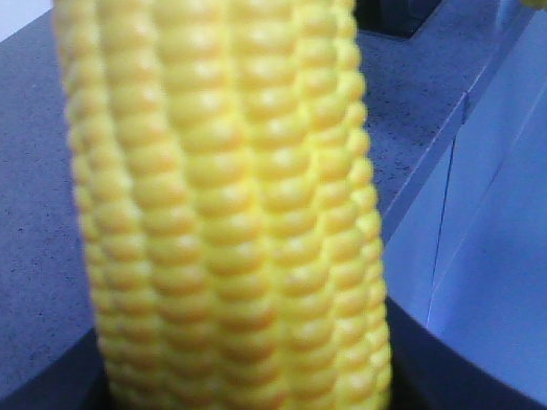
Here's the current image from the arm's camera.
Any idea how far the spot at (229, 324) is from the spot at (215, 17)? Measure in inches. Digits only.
1.6
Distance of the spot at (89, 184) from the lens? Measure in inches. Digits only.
2.8
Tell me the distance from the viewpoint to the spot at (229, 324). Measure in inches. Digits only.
2.9
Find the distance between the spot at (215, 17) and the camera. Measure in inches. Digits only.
2.6
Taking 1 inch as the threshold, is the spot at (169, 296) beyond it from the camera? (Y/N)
Y.
